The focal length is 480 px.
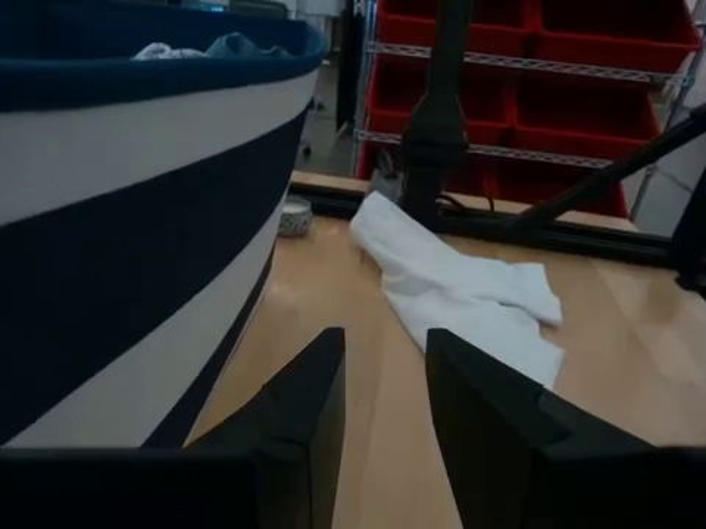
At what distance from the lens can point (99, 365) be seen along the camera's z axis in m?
0.15

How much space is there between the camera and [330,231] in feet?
2.10

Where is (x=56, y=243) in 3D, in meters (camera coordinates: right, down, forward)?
(-0.073, -0.005, 0.115)

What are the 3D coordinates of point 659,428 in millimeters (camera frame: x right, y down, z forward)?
(245, 131, 380)

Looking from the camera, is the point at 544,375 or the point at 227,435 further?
the point at 544,375

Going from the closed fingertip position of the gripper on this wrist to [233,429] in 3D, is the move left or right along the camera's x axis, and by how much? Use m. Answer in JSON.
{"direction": "left", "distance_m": 0.024}

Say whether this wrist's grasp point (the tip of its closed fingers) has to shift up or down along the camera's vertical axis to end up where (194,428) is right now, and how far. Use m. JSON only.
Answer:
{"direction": "down", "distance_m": 0.095}

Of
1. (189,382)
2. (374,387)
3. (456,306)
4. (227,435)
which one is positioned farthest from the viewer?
(456,306)

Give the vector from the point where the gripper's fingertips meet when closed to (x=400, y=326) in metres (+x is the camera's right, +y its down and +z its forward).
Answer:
(0.038, 0.041, 0.356)

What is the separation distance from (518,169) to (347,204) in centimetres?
145.9

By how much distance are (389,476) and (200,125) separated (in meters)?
0.26

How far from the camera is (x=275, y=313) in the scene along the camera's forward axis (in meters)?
0.46

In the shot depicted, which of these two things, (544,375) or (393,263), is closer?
(544,375)

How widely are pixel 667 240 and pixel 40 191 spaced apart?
29.79 inches

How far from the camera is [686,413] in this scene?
1.302 ft

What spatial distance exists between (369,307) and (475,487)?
0.41 m

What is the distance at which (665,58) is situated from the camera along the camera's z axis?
1.66 m

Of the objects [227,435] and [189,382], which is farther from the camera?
[189,382]

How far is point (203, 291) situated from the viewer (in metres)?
0.22

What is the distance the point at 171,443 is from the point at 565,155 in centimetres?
191.6

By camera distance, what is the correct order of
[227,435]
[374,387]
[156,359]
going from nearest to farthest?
[227,435] < [156,359] < [374,387]

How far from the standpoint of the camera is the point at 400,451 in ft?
1.09

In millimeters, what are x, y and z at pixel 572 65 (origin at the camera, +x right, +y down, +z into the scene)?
(794, -721, 1731)

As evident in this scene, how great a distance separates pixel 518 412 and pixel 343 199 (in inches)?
25.70

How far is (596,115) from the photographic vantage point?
1913 mm

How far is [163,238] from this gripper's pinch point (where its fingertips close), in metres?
0.10

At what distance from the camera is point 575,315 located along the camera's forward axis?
516 mm
